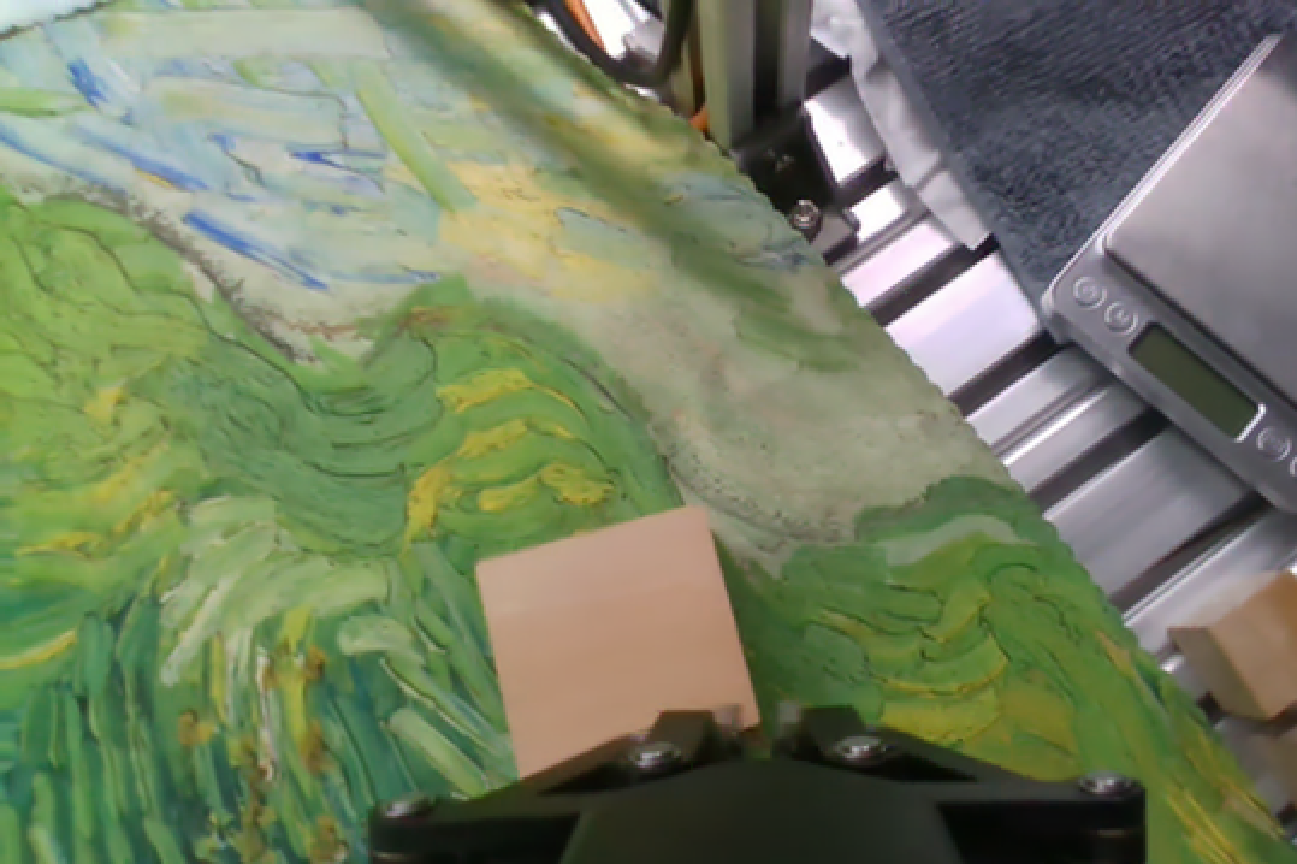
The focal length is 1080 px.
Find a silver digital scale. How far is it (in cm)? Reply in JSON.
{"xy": [1281, 275], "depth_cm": 33.9}
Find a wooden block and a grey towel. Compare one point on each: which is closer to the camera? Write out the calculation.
Wooden block: pixel (617, 651), depth: about 27.1 cm
Grey towel: pixel (1055, 85), depth: about 36.0 cm
Depths: 27.1 < 36.0
Closer: wooden block
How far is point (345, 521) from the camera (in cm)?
33.3
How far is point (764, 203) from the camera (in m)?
0.327
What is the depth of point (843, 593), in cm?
33.4
